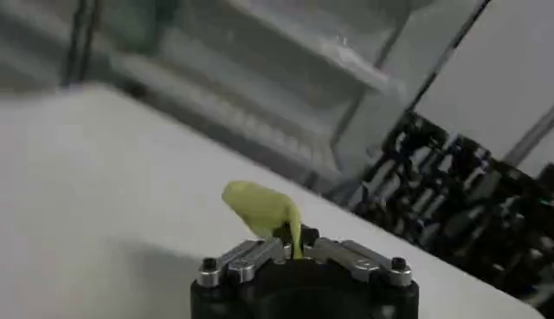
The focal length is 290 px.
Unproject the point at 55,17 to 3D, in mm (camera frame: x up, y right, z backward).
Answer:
(481, -734, -938)

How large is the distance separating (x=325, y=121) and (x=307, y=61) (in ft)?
0.964

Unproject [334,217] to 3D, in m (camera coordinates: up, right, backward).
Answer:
(-0.115, 0.121, -0.612)

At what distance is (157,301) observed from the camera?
0.872 ft

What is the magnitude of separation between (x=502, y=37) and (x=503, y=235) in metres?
0.982

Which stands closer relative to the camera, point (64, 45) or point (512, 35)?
point (64, 45)

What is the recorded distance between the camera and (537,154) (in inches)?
66.65

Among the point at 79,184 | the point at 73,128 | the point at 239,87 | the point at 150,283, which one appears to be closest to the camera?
the point at 150,283

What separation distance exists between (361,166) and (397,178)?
0.289 metres

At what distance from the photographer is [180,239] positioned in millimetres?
343

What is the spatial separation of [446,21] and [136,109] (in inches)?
37.47

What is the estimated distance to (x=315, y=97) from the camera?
1.335 m

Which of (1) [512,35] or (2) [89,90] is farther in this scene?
(1) [512,35]

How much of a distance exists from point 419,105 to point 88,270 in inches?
65.78

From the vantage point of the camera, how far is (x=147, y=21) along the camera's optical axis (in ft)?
3.602

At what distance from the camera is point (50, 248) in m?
0.256

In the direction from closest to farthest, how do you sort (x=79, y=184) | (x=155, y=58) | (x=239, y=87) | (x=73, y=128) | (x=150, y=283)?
(x=150, y=283), (x=79, y=184), (x=73, y=128), (x=155, y=58), (x=239, y=87)

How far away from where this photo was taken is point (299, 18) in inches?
48.65

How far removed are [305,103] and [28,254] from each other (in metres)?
1.209

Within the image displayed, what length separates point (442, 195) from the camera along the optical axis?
1388 mm

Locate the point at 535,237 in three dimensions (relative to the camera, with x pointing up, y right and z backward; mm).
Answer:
(-347, 1212, -1336)

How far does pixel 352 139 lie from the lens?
3.748ft
